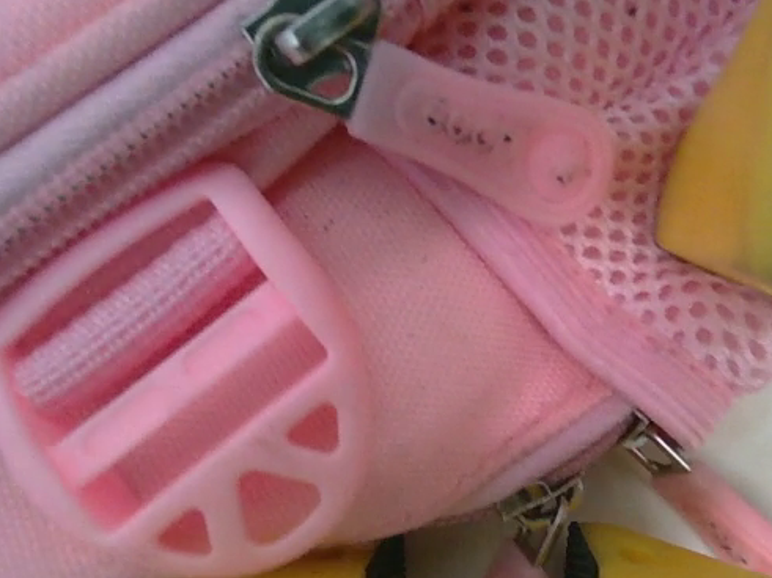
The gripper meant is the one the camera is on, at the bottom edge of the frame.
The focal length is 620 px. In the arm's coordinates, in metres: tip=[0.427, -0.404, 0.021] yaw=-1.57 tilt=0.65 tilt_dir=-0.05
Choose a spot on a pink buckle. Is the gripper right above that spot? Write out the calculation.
Pink buckle: at (173, 399)
Spot straight below the gripper: (482, 551)
Offset right in the picture: about -0.030 m
Offset up in the picture: about 0.019 m
Picture right, in the arm's axes = (cos(yaw), sin(yaw)) = (cos(-1.57), sin(-1.57)) = (0.001, -1.000)
Picture up, in the arm's axes = (-sin(yaw), cos(yaw)) = (1.000, 0.001)
Move = offset right * picture right + offset up * picture up = -0.030 * (0.001, -1.000) + 0.019 * (1.000, 0.001) = (0.019, 0.030) m
Goal = tip + move = (0.427, -0.404) + (0.019, 0.030) = (0.446, -0.374) m
Length of the move = sqrt(0.019^2 + 0.030^2) = 0.036 m
Lined up (within 0.02 m)? 0.036 >= 0.02, so no
